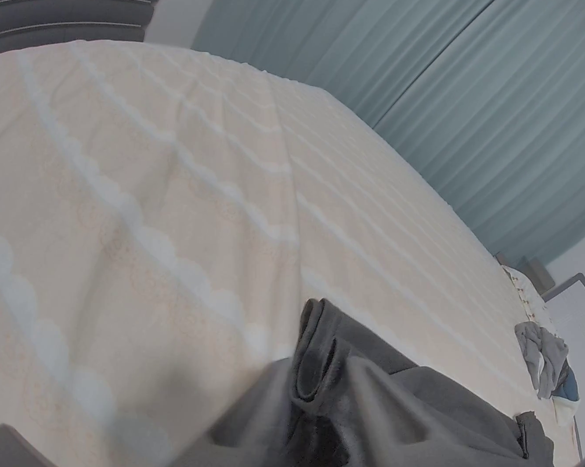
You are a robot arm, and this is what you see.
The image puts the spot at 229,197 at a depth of 18.0 cm.
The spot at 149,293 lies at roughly 10.6 cm from the camera.
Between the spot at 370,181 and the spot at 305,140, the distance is 14.9 cm.
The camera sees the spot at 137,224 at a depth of 12.2 cm.
